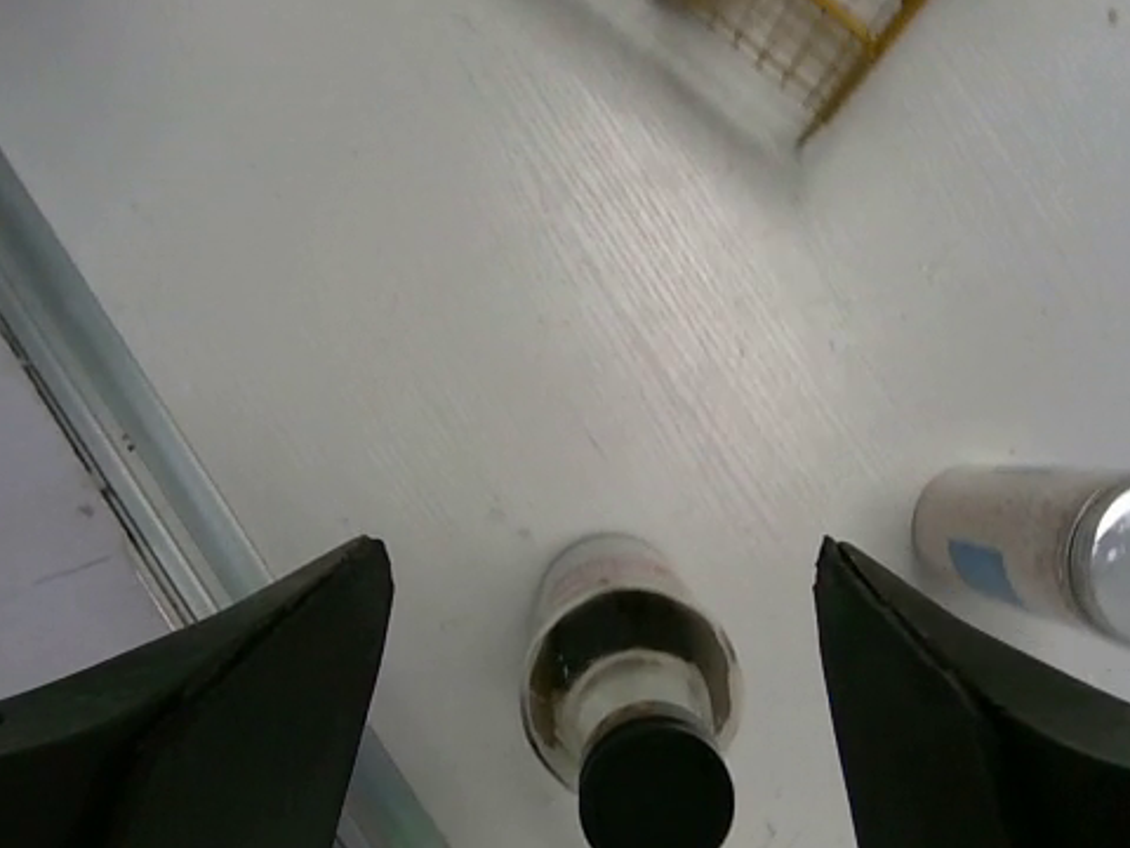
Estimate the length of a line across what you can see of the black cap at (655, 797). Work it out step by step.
True size ≈ 3.0 cm
Edges: (580, 797), (733, 797)
Size in pixels = 733 − 580 = 153 px
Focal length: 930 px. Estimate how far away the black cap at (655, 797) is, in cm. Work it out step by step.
Depth = focal length × true size / size in pixels = 930 × 3.0 / 153 = 18.2 cm
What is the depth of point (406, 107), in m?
0.42
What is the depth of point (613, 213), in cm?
42.9
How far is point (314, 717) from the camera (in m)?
0.12
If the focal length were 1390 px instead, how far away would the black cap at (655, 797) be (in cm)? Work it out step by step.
Depth = focal length × true size / size in pixels = 1390 × 3.0 / 153 = 27.3 cm
